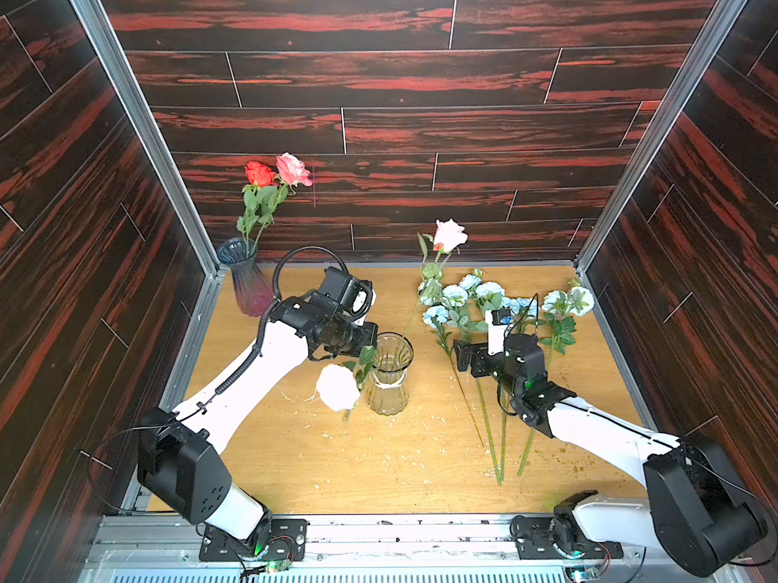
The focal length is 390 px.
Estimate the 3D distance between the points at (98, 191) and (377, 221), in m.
0.643
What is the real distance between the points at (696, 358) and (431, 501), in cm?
63.0
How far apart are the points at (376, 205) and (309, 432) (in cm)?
61.4
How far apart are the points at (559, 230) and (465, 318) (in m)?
0.428
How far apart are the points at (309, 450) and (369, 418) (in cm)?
15.2
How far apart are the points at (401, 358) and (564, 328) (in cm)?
48.8
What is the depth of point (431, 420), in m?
0.907
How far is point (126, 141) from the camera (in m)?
0.852
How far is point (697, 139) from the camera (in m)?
0.807
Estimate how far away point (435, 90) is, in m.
0.833
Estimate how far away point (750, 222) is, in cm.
69.1
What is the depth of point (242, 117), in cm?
88.4
